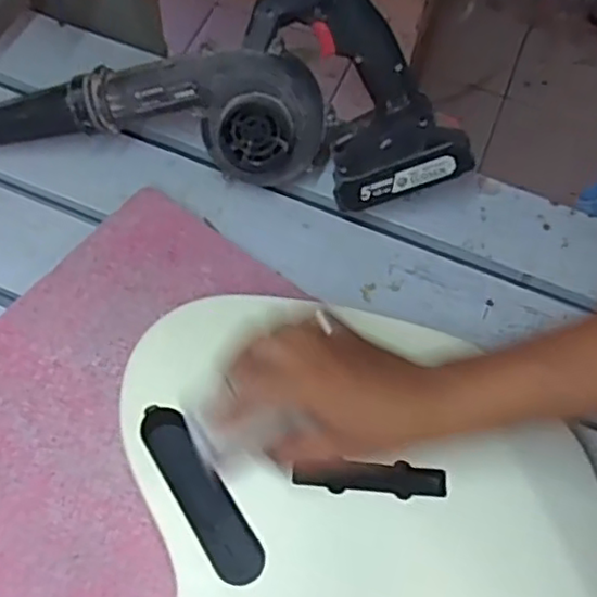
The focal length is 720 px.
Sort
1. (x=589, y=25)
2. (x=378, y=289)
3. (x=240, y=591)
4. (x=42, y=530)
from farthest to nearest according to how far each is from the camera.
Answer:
(x=589, y=25)
(x=378, y=289)
(x=42, y=530)
(x=240, y=591)

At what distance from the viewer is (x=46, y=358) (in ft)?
1.797

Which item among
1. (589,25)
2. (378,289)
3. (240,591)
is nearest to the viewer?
(240,591)

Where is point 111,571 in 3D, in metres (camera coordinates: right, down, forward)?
(-0.129, 0.188, 0.476)

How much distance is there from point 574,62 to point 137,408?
1724mm

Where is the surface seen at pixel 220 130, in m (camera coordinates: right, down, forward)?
(-0.064, -0.135, 0.592)

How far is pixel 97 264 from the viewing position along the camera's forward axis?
0.593 metres

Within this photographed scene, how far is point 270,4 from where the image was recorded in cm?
55.6

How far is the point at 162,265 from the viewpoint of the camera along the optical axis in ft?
1.962

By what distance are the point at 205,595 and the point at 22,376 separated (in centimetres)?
22.4

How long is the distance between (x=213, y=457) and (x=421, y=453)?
14.3 cm

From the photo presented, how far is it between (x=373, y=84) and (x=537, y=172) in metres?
1.380

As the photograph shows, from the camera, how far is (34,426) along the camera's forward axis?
20.50 inches

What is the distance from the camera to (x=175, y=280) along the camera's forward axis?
0.594m

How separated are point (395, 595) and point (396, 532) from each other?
0.040 meters

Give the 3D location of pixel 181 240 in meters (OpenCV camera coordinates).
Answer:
(-0.100, -0.049, 0.614)

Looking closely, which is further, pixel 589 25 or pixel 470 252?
pixel 589 25

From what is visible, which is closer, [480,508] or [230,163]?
[480,508]

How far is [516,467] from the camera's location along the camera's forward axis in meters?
0.489

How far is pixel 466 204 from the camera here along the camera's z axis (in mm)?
674

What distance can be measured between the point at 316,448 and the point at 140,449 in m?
0.120

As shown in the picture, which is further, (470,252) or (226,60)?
(470,252)

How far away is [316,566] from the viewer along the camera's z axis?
45.4 centimetres
